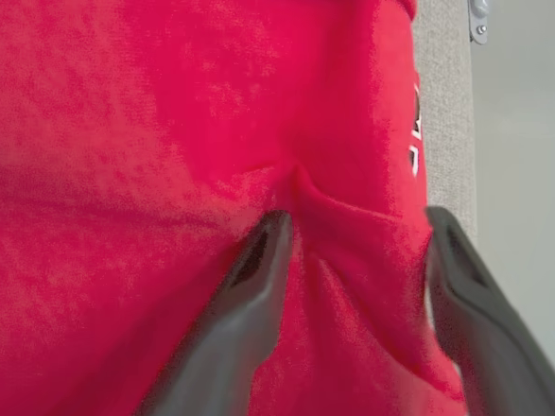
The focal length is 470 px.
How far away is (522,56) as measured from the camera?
3.032ft

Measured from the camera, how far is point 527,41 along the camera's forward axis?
93.6 centimetres

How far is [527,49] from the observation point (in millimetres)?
932

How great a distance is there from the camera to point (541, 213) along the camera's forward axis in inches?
35.07

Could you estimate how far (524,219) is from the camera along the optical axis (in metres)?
0.854

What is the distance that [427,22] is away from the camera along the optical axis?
214mm

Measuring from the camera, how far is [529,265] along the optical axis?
847 mm
